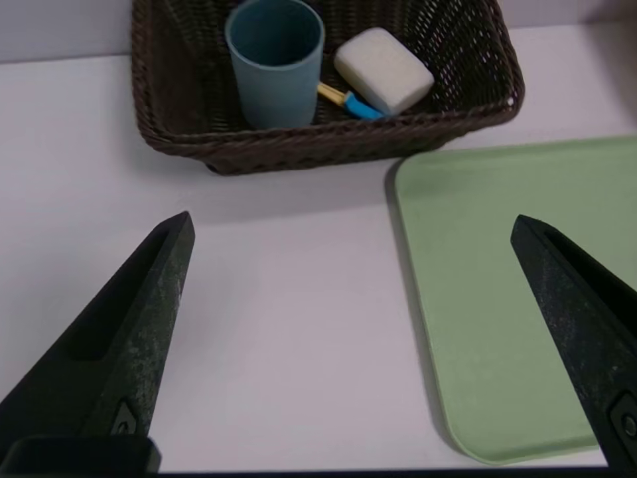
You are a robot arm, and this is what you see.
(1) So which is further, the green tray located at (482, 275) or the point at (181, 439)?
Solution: Checking the green tray located at (482, 275) against the point at (181, 439), the farther from the camera turns out to be the green tray located at (482, 275).
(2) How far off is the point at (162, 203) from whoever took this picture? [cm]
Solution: From the lens, the point at (162, 203) is about 39.7 centimeters away.
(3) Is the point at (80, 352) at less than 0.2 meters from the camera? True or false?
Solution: True
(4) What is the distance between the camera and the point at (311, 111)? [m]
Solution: The camera sees the point at (311, 111) at a depth of 0.382 meters.
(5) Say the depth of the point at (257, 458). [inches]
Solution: The depth of the point at (257, 458) is 12.4 inches.
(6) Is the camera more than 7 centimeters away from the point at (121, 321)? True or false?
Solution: True
